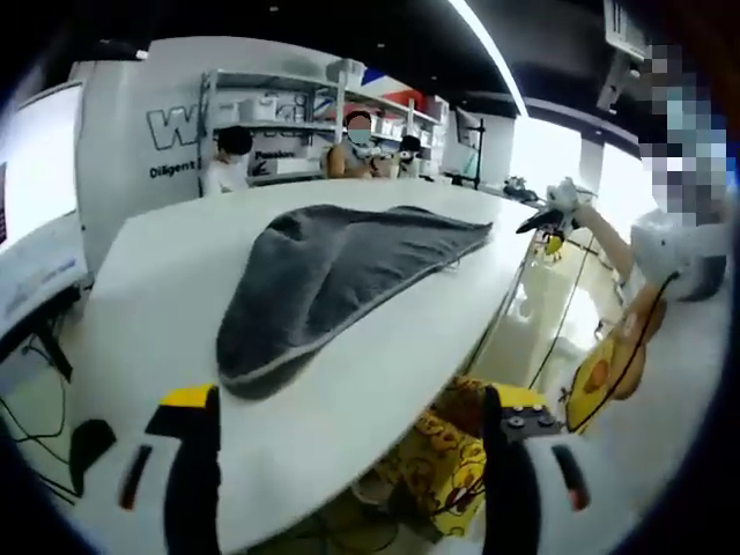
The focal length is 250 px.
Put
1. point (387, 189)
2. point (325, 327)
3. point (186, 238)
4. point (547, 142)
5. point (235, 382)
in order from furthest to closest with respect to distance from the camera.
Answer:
point (547, 142) → point (387, 189) → point (186, 238) → point (325, 327) → point (235, 382)

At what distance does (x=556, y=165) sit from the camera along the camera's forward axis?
13.303ft

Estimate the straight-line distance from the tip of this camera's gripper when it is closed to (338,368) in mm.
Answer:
89

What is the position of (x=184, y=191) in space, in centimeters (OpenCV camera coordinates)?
(-212.3, -103.4, 218.1)

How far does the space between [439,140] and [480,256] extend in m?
5.741

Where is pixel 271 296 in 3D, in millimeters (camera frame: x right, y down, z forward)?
(-95, 19, 240)

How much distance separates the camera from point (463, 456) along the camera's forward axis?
1.035ft

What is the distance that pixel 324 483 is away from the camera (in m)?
0.112

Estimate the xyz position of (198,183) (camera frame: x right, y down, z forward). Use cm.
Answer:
(-199.1, -114.9, 228.4)

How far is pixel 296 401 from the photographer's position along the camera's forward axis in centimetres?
17.0

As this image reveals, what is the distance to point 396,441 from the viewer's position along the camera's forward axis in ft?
0.482

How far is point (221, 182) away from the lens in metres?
1.335

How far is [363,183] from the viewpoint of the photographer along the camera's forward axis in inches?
53.85

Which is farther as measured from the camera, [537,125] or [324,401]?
[537,125]

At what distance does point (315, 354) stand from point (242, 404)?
0.084 metres

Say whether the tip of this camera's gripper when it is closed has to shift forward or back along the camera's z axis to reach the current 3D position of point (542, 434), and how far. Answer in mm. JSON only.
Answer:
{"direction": "back", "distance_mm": 71}

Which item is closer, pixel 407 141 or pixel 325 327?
pixel 325 327

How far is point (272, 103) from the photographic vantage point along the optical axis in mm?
1908

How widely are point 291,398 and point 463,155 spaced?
6039mm

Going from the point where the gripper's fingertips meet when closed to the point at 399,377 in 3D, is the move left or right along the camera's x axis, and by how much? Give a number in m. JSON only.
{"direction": "right", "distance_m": 0.035}

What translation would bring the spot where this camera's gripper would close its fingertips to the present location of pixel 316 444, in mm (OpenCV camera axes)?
(-30, 65, 14)

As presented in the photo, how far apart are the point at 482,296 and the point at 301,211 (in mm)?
397

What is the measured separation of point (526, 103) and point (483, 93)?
3.693 feet

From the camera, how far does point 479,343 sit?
257 mm

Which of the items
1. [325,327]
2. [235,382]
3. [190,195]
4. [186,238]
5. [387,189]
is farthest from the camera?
[190,195]

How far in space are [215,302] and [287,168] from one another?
2626 mm

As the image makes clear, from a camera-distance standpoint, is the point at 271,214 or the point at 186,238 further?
the point at 271,214
